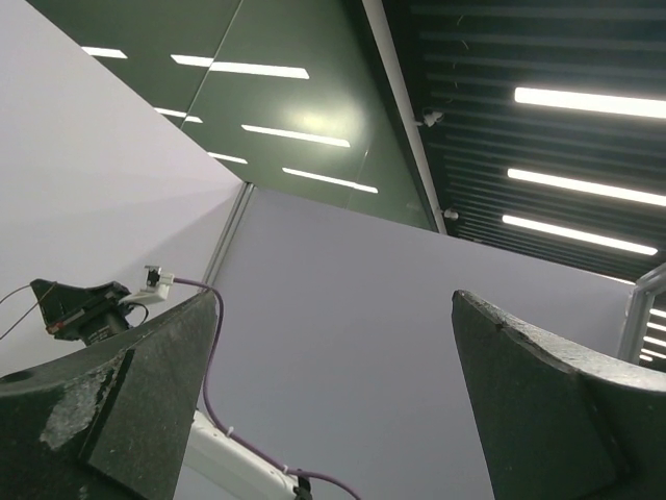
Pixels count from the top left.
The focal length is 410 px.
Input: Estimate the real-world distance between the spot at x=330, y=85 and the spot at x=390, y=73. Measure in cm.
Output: Straight line: 39.9cm.
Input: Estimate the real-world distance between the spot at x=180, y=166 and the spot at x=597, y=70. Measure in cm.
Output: Straight line: 189.7cm.
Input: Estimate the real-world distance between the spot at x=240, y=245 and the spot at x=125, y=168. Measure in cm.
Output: Straight line: 41.9cm.
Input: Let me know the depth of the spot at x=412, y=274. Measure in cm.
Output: 103.6cm from the camera.
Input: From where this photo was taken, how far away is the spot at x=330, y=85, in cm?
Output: Roughly 215.8cm from the viewpoint.
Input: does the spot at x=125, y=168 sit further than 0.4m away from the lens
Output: yes
